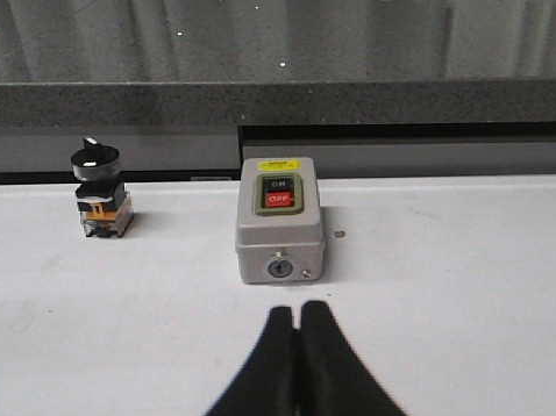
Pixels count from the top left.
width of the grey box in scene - 5.6 centimeters
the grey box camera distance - 37.1 centimeters
